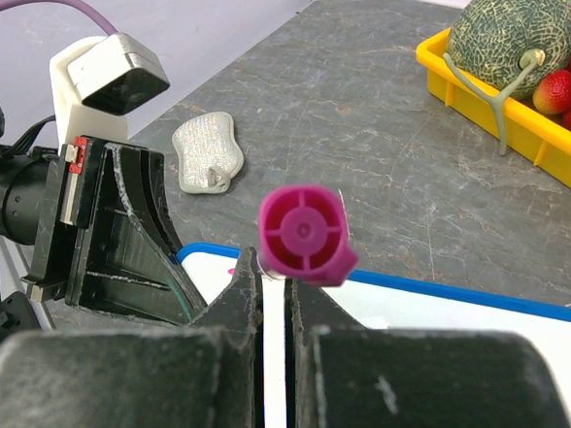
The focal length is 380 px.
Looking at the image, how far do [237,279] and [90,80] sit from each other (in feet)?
0.525

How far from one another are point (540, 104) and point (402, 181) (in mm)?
149

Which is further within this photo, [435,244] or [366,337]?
[435,244]

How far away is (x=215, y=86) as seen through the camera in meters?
0.623

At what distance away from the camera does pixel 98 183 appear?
0.212 metres

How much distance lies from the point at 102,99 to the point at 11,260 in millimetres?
411

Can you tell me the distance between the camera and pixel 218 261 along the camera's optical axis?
0.235 metres

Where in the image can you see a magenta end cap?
(304, 235)

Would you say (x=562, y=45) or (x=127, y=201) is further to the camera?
(x=562, y=45)

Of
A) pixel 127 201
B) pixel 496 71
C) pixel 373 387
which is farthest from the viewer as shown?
pixel 496 71

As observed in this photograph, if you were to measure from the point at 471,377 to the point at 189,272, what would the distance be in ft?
0.717

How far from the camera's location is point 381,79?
0.526 metres

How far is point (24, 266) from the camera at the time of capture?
488 mm

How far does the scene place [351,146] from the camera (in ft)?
1.527

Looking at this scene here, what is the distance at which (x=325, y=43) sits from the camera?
61.4cm

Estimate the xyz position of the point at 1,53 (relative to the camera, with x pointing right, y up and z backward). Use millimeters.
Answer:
(-378, 213, -495)

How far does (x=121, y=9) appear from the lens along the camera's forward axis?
0.561 meters

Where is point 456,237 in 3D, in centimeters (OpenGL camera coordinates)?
(16.3, -2.2, -36.1)
